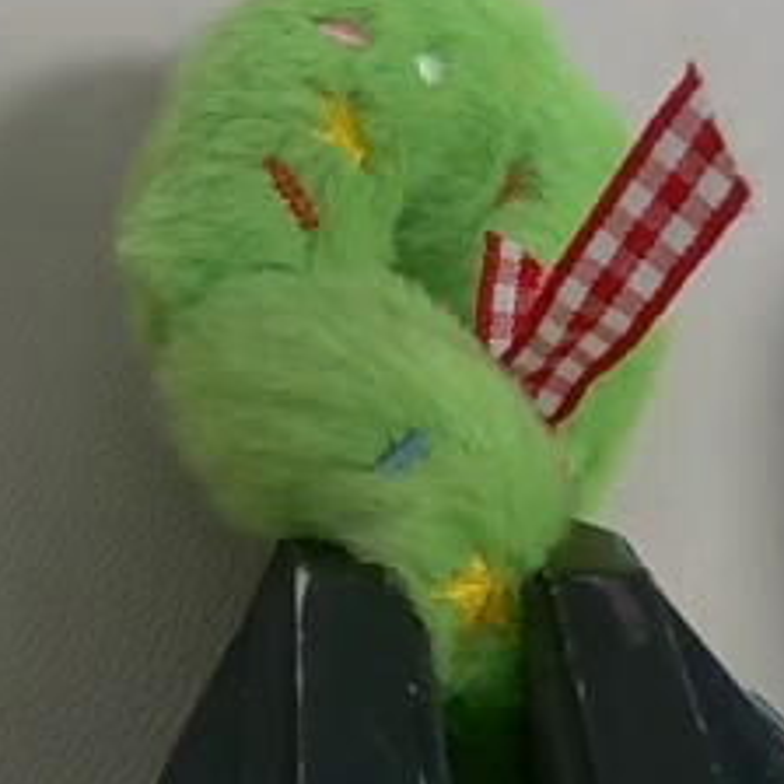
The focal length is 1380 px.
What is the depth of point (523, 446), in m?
0.091
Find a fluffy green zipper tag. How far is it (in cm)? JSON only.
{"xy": [341, 292], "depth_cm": 9.6}
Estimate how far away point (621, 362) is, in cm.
10.8
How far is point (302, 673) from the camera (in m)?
0.071
